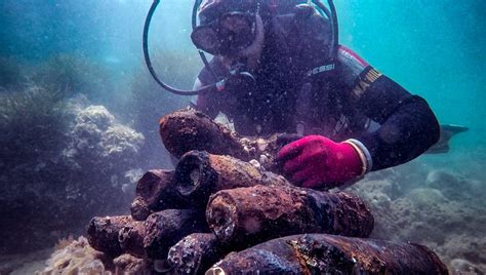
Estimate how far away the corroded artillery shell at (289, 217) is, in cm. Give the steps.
Edges: (205, 219), (368, 209)
Actual span ≈ 25.3 cm
Span in pixels = √((368 - 205)² + (219 - 209)²) = 163 px
Focal length ≈ 270 px
Depth = focal length · actual span / span in pixels = 270 · 25.3 / 163 = 41.9 cm
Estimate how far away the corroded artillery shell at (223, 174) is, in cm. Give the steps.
Edges: (180, 198), (277, 174)
Actual span ≈ 19.0 cm
Span in pixels = √((277 - 180)² + (198 - 174)²) = 100 px
Depth = focal length · actual span / span in pixels = 270 · 19.0 / 100 = 51.3 cm
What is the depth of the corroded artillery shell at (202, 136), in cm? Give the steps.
Edges: (160, 136), (236, 136)
Actual span ≈ 17.1 cm
Span in pixels = 236 - 160 = 76 px
Depth = focal length · actual span / span in pixels = 270 · 17.1 / 76 = 60.8 cm
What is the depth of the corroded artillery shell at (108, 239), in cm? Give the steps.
Edges: (90, 220), (135, 220)
Actual span ≈ 9.5 cm
Span in pixels = 135 - 90 = 45 px
Depth = focal length · actual span / span in pixels = 270 · 9.5 / 45 = 57.0 cm
